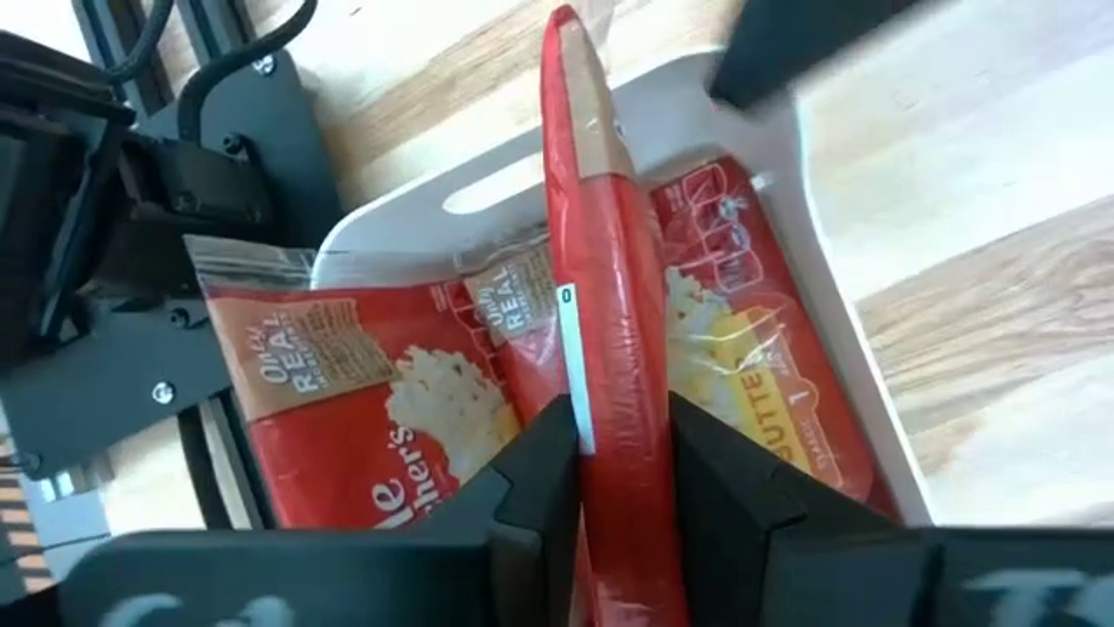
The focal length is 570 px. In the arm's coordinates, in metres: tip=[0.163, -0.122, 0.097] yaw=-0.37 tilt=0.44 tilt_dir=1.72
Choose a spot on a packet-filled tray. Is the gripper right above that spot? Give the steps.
Packet-filled tray: pixel (745, 269)
Spot straight below the gripper: (614, 416)
Gap right in the picture ~ 0.031 m
Gap up in the picture ~ 0.038 m
Picture right, in the arm's axes = (cos(yaw), sin(yaw)) = (cos(-0.37), sin(-0.37)) = (0.932, -0.362)
Picture up, in the arm's axes = (-sin(yaw), cos(yaw)) = (0.362, 0.932)
Move = gap right * picture right + gap up * picture up = 0.031 * (0.932, -0.362) + 0.038 * (0.362, 0.932) = (0.043, 0.024) m
Target = tip + move = (0.163, -0.122) + (0.043, 0.024) = (0.206, -0.098) m
Length of the move = sqrt(0.043**2 + 0.024**2) = 0.049 m
Lined up (within 0.02 m)? 0.049 >= 0.02, so no
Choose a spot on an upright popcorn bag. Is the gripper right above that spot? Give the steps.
Upright popcorn bag: pixel (599, 331)
Spot straight below the gripper: (614, 416)
Gap right in the picture ~ 0.001 m
Gap up in the picture ~ 0.017 m
Picture right, in the arm's axes = (cos(yaw), sin(yaw)) = (cos(-0.37), sin(-0.37)) = (0.932, -0.362)
Picture up, in the arm's axes = (-sin(yaw), cos(yaw)) = (0.362, 0.932)
Move = gap right * picture right + gap up * picture up = 0.001 * (0.932, -0.362) + 0.017 * (0.362, 0.932) = (0.007, 0.015) m
Target = tip + move = (0.163, -0.122) + (0.007, 0.015) = (0.170, -0.107) m
Length of the move = sqrt(0.007**2 + 0.015**2) = 0.017 m
Lined up (within 0.02 m)? 0.017 < 0.02, so yes
